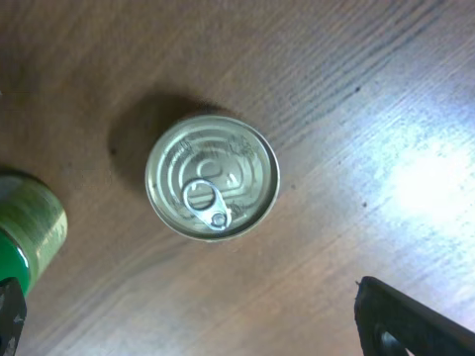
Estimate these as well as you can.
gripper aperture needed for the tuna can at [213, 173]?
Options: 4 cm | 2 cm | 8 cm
8 cm
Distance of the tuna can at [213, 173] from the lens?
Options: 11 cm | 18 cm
18 cm
